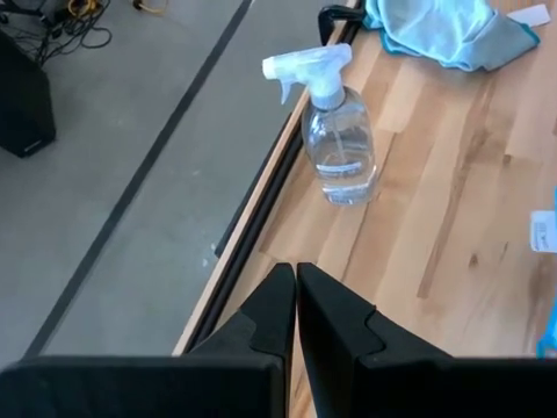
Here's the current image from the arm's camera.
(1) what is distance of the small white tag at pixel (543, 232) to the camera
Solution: Depth: 0.455 metres.
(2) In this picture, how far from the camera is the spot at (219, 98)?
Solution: The camera is 1.907 metres from the spot at (219, 98).
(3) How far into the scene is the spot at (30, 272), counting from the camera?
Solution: 1.798 metres from the camera.
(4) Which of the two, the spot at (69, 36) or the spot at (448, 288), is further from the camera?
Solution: the spot at (69, 36)
